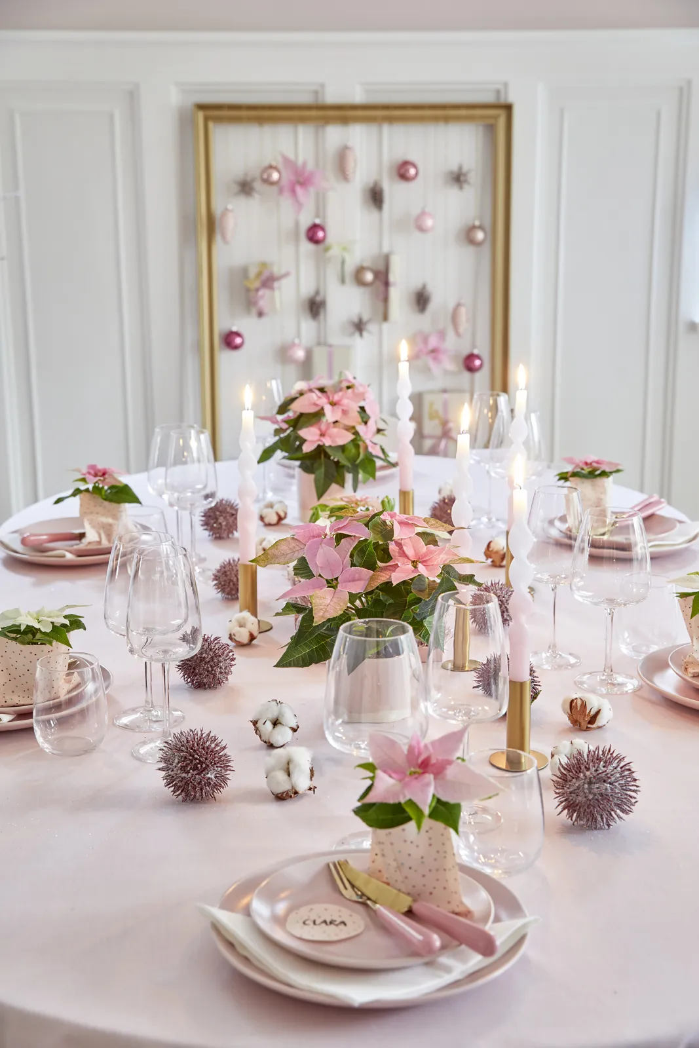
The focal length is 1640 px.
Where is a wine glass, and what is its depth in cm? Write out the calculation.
Position in the image: (162, 623)
Opposite edges: (155, 763), (166, 545)
Apparent span = √((166 - 155)² + (763 - 545)²) = 218 px
Real span ≈ 23.3 cm
Distance = focal length · real span / apparent span = 1640 · 23.3 / 218 = 175.3 cm
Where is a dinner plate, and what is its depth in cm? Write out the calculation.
Position in the image: (459, 986)
Opposite edges: (214, 936), (525, 946)
Apparent span = √((525 - 214)² + (946 - 936)²) = 311 px
Real span ≈ 25.9 cm
Distance = focal length · real span / apparent span = 1640 · 25.9 / 311 = 136.6 cm
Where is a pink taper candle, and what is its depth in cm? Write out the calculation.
Position in the image: (520, 579)
Opposite edges: (520, 455), (520, 679)
Apparent span = 679 - 455 = 224 px
Real span ≈ 22.8 cm
Distance = focal length · real span / apparent span = 1640 · 22.8 / 224 = 166.9 cm
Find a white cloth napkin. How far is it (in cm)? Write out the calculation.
Position in the image: (356, 979)
Opposite edges: (202, 913), (492, 963)
Apparent span = √((492 - 202)² + (963 - 913)²) = 294 px
Real span ≈ 23.7 cm
Distance = focal length · real span / apparent span = 1640 · 23.7 / 294 = 132.2 cm
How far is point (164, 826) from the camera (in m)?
1.615
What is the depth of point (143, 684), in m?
2.017
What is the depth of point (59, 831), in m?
1.605
